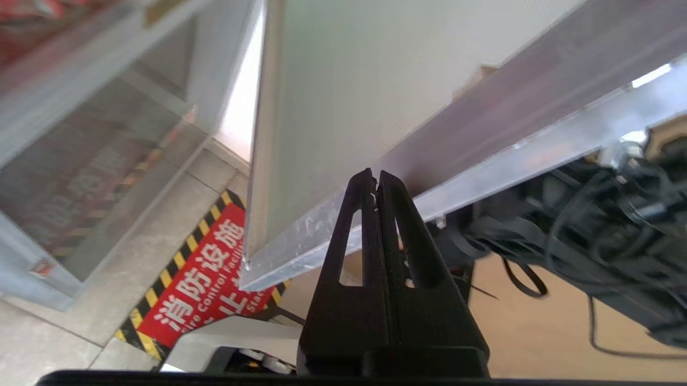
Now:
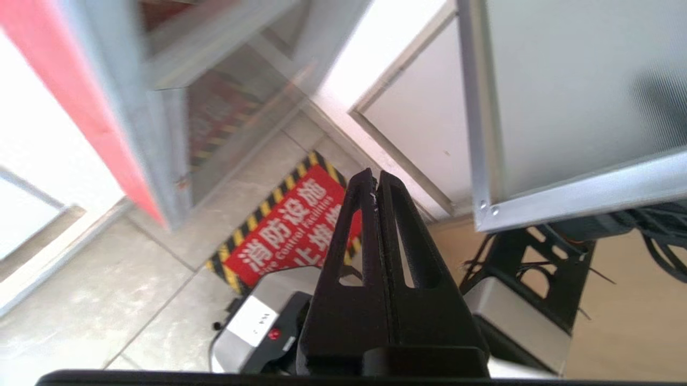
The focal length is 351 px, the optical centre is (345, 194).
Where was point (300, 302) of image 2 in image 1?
[224, 357]
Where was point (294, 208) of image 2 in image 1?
[212, 254]
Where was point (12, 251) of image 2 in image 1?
out of view
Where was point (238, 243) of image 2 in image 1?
[152, 304]
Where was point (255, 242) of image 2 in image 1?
[172, 298]
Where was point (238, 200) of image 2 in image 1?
[146, 257]
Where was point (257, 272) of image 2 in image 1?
[179, 331]
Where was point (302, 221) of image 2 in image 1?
[223, 265]
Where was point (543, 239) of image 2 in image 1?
hidden
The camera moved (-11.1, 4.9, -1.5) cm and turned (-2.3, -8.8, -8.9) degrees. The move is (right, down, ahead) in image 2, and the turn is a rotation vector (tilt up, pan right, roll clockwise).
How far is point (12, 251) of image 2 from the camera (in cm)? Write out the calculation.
In image 1: out of view, so can't triangulate
Depth by eye ≈ 80.9 cm
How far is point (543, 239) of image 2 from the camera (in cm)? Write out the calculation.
In image 1: hidden, so can't triangulate
Depth by eye ≈ 49.0 cm
